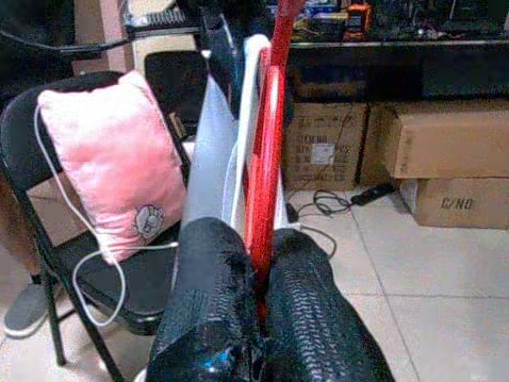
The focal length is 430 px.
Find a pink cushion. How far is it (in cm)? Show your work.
Location: (112, 140)
Edge pixels: (91, 91), (152, 240)
Size in pixels = sqrt((152 - 91)^2 + (240 - 91)^2) = 161 px
True size ≈ 33.6 cm
Distance from the camera = focal length * true size / size in pixels = 430 * 33.6 / 161 = 89.7 cm
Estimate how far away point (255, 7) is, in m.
0.25
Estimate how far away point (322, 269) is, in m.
0.08
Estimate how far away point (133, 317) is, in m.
0.76
